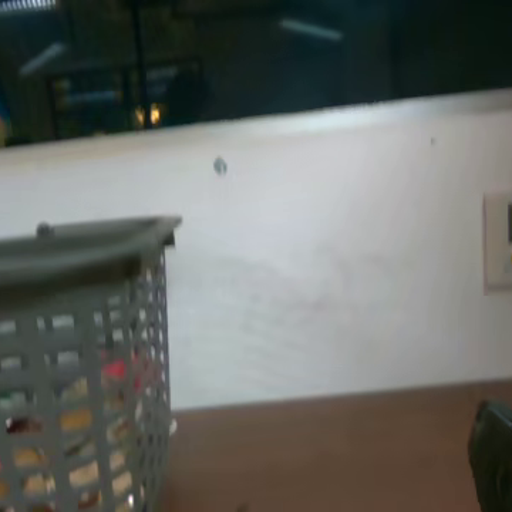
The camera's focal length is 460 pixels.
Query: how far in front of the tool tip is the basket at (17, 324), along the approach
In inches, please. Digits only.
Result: 7.0
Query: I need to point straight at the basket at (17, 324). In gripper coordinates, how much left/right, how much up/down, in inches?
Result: 5.5 to the left, then 3.7 down
